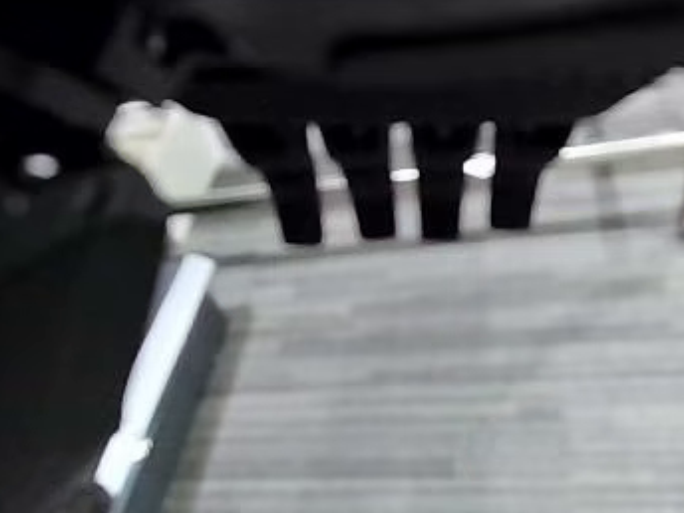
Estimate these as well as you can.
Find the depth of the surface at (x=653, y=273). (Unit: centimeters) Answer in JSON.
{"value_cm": 70.1}
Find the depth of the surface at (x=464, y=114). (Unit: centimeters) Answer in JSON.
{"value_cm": 6.9}
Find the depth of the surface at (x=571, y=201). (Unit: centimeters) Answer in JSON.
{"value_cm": 82.8}
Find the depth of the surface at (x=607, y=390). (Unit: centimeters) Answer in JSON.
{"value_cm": 63.2}
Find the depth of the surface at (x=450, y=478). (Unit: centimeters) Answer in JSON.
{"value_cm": 64.7}
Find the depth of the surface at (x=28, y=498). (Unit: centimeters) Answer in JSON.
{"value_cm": 8.1}
